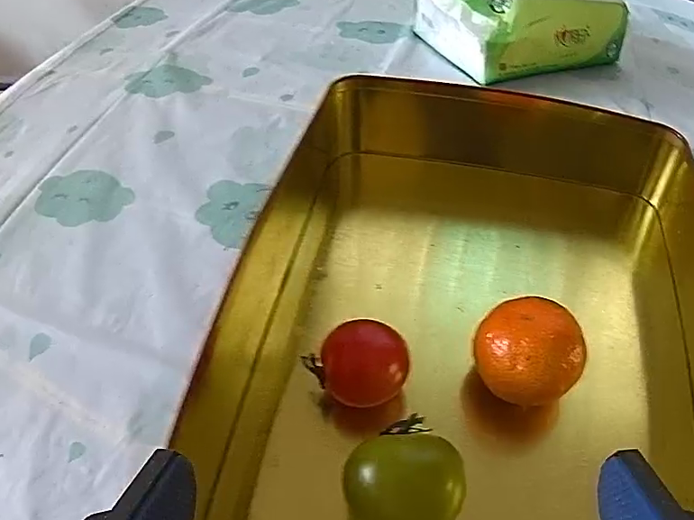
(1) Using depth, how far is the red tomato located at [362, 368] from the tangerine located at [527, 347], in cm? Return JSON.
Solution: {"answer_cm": 5.5}
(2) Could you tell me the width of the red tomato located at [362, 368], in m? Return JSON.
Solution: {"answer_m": 0.031}
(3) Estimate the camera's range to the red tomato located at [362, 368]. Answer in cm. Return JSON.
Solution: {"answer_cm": 18.3}
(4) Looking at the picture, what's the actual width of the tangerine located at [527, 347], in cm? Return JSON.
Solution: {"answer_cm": 3.9}
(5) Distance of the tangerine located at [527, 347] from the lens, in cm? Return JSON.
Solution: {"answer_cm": 18.1}
